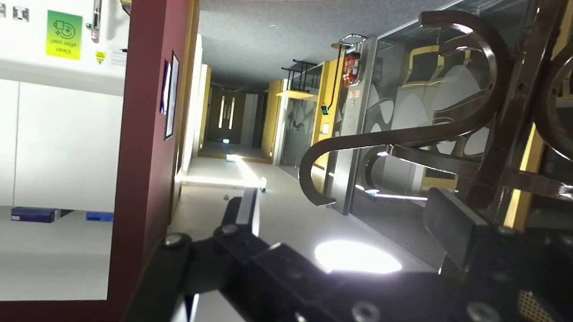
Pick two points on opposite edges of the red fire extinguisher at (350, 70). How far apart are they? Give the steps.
Actual span: about 59.2 cm
Edges: (349, 86), (353, 52)
Span in the image = sqrt((353 - 349)^2 + (86 - 52)^2) = 34 px
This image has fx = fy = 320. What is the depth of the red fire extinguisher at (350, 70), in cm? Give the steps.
Distance = focal length * actual span / span in the image = 320 * 59.2 / 34 = 557.2 cm
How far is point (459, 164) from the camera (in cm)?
36.3
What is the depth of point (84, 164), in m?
2.28
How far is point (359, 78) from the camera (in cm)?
551.1
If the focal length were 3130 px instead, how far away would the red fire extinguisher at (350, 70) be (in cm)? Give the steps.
Distance = focal length * actual span / span in the image = 3130 * 59.2 / 34 = 5449.9 cm
